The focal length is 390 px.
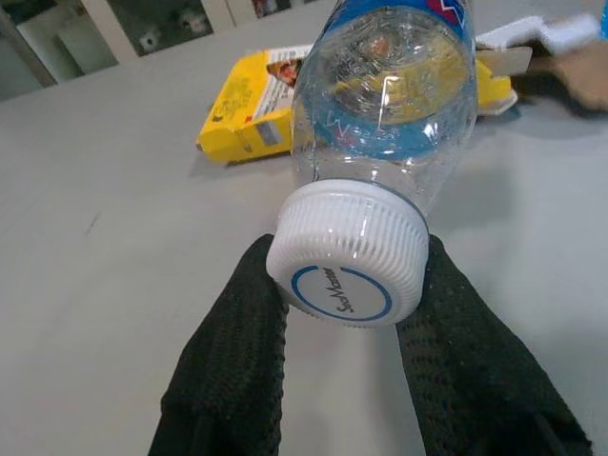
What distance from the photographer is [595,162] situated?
0.19 m

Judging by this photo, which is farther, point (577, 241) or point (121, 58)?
point (121, 58)

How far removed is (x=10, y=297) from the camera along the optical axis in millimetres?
241

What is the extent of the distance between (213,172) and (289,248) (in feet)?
0.74

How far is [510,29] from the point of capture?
22.9 centimetres

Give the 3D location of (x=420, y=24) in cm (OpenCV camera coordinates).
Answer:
(3.2, -5.6, 10.5)

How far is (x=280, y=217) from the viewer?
77mm

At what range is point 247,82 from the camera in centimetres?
31.0

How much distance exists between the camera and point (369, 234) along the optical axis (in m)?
0.07

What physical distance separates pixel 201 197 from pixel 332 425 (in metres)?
0.18

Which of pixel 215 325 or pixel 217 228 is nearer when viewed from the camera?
pixel 215 325

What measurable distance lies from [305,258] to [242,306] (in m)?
0.01

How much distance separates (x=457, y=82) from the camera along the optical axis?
0.346 ft

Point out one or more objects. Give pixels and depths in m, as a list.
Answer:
- cap [343, 263]: 0.066 m

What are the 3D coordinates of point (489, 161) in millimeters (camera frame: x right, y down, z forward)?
(101, -36, 207)

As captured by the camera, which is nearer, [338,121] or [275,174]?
[338,121]

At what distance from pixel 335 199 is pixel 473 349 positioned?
0.03 meters

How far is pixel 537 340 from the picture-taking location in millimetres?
134
